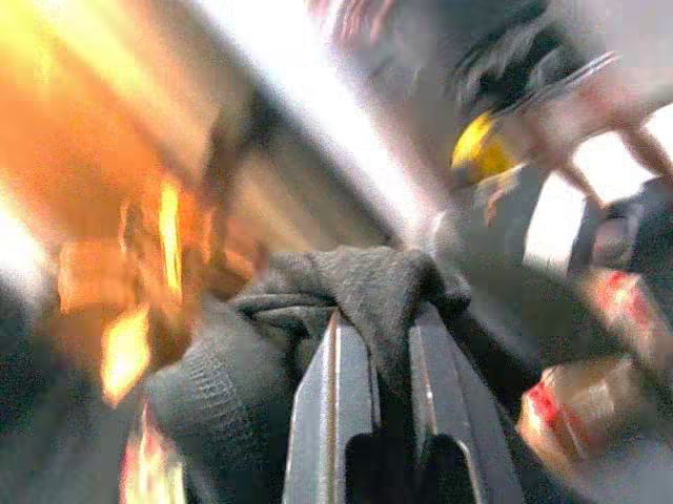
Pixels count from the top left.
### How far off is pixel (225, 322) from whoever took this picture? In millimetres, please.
111 mm

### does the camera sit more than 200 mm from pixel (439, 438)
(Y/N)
N

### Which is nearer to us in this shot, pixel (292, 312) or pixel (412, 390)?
Pixel (412, 390)

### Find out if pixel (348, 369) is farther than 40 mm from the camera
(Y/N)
Y

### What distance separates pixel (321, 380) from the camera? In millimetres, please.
75 mm

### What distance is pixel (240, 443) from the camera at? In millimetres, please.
85 mm

